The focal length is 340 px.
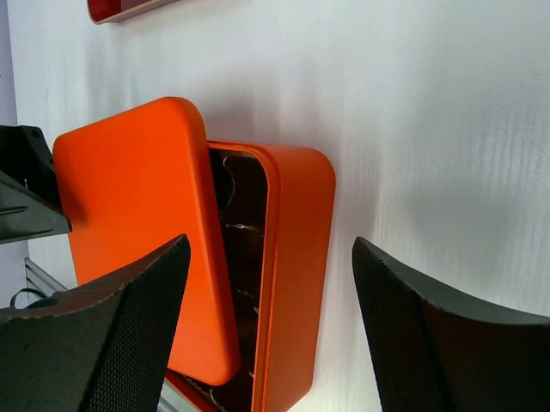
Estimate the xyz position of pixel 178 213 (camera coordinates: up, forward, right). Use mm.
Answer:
(-4, 197, -57)

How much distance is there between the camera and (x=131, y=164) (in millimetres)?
218

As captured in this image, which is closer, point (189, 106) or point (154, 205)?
point (189, 106)

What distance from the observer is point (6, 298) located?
721 millimetres

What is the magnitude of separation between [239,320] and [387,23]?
0.19 meters

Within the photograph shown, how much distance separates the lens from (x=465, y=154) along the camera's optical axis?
159 mm

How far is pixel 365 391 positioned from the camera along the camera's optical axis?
20.6 cm

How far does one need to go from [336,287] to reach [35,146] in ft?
0.99

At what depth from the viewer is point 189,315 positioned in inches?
7.98

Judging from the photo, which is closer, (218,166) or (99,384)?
(99,384)

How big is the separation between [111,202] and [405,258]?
0.20 meters

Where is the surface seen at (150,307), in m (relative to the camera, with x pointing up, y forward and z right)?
(-0.032, 0.104, -0.039)

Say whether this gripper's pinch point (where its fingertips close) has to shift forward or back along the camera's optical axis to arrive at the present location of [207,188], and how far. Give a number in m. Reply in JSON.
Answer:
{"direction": "forward", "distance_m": 0.037}

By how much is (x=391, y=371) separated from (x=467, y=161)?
107mm

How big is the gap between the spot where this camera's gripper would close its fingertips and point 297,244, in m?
0.04

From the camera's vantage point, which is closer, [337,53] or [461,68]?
[461,68]

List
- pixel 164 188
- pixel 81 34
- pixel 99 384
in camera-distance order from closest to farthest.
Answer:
1. pixel 99 384
2. pixel 164 188
3. pixel 81 34

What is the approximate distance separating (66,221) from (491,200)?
0.920 feet

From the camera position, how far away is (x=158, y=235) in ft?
0.70

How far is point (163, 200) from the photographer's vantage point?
0.668 feet

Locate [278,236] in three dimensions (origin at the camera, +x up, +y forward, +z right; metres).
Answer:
(-0.015, 0.167, 0.001)

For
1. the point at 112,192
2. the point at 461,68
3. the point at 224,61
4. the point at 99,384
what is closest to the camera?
the point at 99,384

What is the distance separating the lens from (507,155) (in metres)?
0.15

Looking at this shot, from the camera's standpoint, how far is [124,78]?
0.37m

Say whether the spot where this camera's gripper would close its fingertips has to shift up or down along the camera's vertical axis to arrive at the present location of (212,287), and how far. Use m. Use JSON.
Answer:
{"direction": "down", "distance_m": 0.027}

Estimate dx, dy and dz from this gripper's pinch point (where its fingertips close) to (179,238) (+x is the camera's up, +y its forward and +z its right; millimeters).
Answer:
(4, -8, -38)
